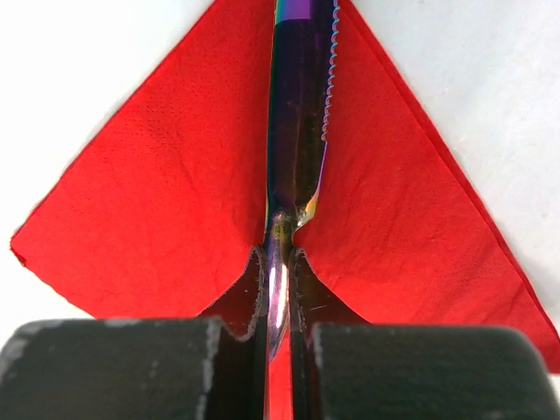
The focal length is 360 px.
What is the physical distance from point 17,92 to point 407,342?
6.48 inches

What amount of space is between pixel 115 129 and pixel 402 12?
10.8 centimetres

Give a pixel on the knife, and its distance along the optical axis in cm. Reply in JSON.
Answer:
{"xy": [298, 102], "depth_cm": 10.8}

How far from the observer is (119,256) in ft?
0.590

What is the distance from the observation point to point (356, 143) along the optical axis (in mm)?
126

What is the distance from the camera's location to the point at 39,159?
0.509 feet

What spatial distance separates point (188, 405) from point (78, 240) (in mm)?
173

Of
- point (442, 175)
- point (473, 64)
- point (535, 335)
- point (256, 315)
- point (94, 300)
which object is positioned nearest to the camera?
point (256, 315)

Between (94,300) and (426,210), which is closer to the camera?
(426,210)

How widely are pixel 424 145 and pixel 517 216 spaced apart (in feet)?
0.160

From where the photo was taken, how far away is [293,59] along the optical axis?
0.103 meters

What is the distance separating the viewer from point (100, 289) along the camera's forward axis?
0.649 feet

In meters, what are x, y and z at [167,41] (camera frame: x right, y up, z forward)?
(-0.037, 0.055, 0.118)

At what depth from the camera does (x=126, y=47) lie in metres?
0.122

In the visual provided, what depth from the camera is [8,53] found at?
130 mm

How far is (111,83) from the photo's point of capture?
13.0 cm

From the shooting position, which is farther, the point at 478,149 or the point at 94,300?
the point at 94,300

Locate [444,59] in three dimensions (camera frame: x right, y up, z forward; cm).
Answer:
(5.0, 4.6, 10.8)

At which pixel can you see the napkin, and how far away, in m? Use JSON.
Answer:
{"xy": [161, 195], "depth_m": 0.153}
